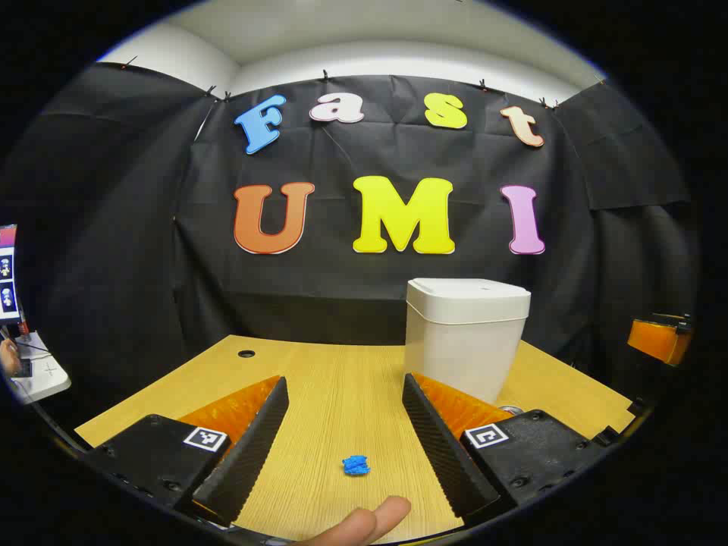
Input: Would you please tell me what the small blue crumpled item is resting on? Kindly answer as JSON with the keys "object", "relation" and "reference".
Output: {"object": "small blue crumpled item", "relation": "on", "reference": "wooden table"}
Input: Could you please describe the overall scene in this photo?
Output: A gripper with two dark jaws and orange parts reaches over a light wooden table, with a fingertip or two showing at the bottom edge. A small blue crumpled item and a white lidded container are on the table. Behind it, black fabric is hung with large colourful letters.
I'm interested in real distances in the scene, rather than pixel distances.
Input: How far is the point at (255, 180) away from the point at (282, 152)?
Output: 153 mm
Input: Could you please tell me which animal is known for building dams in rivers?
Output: The beaver
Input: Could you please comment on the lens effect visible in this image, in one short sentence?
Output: The image has a strong fisheye look with dark, rounded corners.
Input: I want to know how far the white desktop bin at (466, 345) is from the wooden desk at (321, 379).
Output: 338 mm
Input: what is distance of the white desktop bin at (466, 345) to the camera
Output: 292 mm
